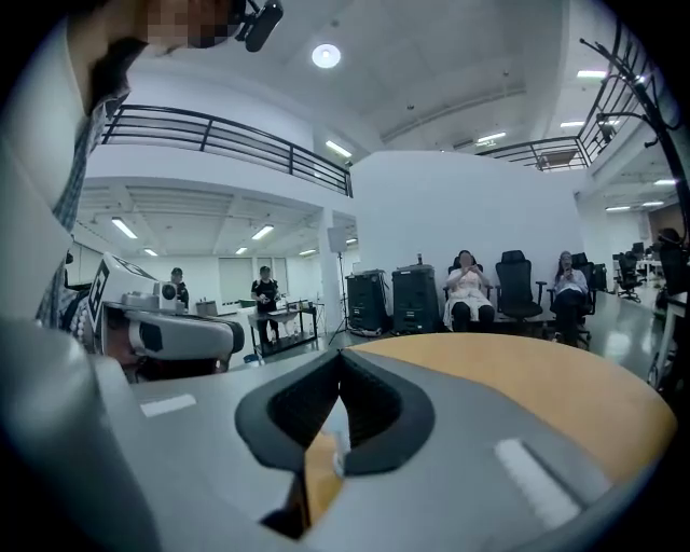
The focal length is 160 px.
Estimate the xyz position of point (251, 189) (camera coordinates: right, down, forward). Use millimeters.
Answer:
(-1201, -1102, 1813)

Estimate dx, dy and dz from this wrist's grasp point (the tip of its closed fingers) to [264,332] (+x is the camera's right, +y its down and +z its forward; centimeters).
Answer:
(-96.9, 67.4, 171.7)

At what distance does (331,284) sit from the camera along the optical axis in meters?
2.643

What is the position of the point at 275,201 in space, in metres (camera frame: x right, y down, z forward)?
(-1.036, -1.100, 2.235)

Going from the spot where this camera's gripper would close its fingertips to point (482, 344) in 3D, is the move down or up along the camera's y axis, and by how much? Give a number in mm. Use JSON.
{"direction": "down", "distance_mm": 191}

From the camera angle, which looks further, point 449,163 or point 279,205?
point 279,205

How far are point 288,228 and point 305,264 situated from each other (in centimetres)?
251.8

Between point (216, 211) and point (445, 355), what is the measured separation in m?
3.620

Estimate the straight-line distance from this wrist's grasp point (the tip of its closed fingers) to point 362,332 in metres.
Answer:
2.328

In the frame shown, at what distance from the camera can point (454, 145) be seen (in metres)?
3.861

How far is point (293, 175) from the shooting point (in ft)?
7.775

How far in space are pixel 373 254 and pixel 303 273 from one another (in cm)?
395.6

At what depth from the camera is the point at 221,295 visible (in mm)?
5151

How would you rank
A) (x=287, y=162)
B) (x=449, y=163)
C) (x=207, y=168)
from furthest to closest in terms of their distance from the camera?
(x=287, y=162)
(x=449, y=163)
(x=207, y=168)

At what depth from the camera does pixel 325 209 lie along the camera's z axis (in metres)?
2.647

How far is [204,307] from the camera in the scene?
4.635 m

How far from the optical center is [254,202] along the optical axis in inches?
96.77

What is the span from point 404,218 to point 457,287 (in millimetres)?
1342

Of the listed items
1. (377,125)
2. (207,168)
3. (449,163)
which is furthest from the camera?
(377,125)

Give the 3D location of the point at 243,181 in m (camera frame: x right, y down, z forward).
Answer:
(-1.294, -1.183, 1.727)

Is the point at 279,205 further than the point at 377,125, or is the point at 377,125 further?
the point at 377,125

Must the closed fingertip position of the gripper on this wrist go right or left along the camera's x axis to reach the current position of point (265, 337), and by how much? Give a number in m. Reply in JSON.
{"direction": "left", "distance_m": 0.993}

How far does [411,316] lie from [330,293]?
4.299ft

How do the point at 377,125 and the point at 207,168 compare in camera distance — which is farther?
the point at 377,125

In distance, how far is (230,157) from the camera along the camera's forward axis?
61.48 inches

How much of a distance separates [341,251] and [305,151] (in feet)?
6.813

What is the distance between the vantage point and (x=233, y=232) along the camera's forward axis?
3.512 meters
